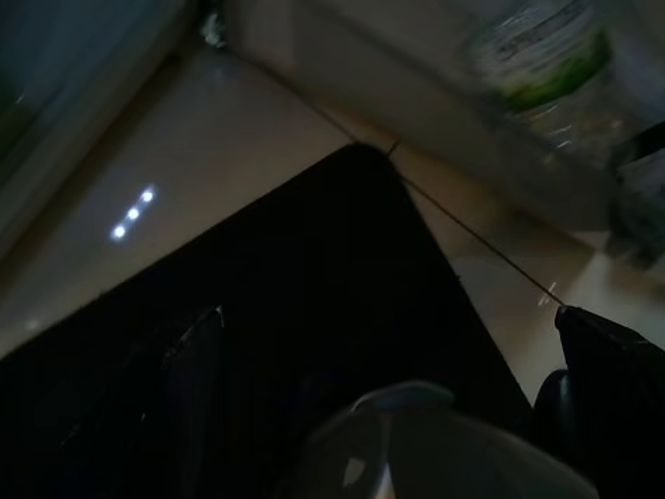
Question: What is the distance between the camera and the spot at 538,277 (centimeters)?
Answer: It's about 70.7 cm away.

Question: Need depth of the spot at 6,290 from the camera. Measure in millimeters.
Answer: The depth is 579 mm.

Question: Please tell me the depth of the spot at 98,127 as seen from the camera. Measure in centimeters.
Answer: About 55.9 cm from the camera.

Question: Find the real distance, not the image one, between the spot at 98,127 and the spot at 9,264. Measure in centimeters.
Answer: Just about 16.8 cm.

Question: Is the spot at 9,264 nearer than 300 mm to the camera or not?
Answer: No.

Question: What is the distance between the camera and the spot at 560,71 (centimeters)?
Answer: 26.5 cm, roughly.

